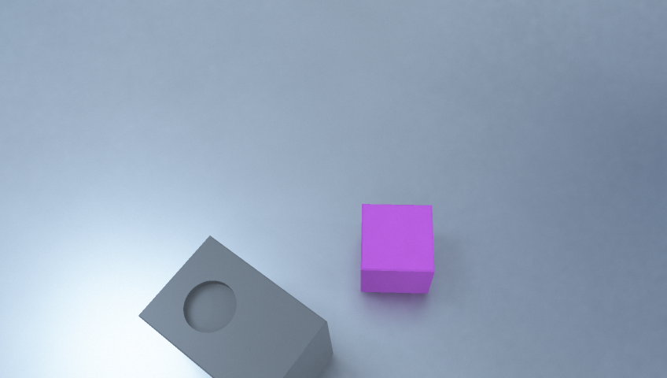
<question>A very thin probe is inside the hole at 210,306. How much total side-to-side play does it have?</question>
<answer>approximately 0.024 m</answer>
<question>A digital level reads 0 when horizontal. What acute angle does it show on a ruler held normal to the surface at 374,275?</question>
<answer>approximately 0°</answer>
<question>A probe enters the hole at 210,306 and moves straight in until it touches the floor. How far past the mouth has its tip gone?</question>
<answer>approximately 0.004 m</answer>
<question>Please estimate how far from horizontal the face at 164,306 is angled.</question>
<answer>approximately 0°</answer>
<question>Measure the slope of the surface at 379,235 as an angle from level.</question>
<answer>approximately 0°</answer>
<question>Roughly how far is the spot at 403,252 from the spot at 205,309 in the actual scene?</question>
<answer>approximately 0.101 m</answer>
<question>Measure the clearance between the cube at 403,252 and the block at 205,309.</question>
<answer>approximately 0.036 m</answer>
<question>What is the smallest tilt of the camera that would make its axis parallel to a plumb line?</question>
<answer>approximately 27°</answer>
